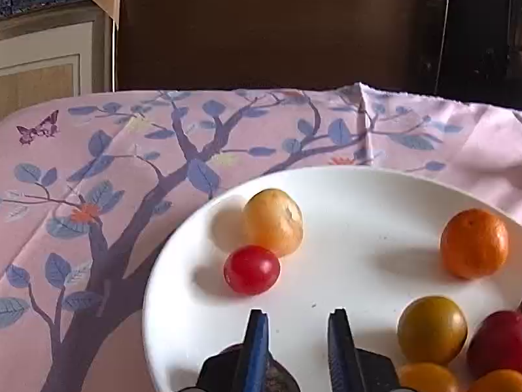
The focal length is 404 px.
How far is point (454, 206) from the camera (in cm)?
28.8
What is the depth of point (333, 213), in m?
0.29
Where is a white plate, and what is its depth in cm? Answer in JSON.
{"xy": [367, 199], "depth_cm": 29.9}
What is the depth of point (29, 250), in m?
0.25
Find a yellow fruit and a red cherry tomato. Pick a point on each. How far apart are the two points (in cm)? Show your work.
Yellow fruit: pixel (274, 222), depth ≈ 23.8 cm
Red cherry tomato: pixel (251, 268), depth ≈ 21.9 cm
Offset across the image ≈ 2.8 cm
Depth offset = 23.8 - 21.9 = 1.9 cm
Distance = √(offset across the image² + depth offset²) = √(2.8² + 1.9²) = 3.4 cm
